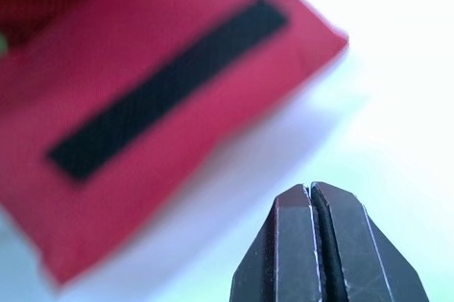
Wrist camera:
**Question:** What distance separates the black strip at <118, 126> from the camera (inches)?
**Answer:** approximately 5.8 in

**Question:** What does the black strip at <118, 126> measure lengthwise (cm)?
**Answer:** approximately 12.0 cm

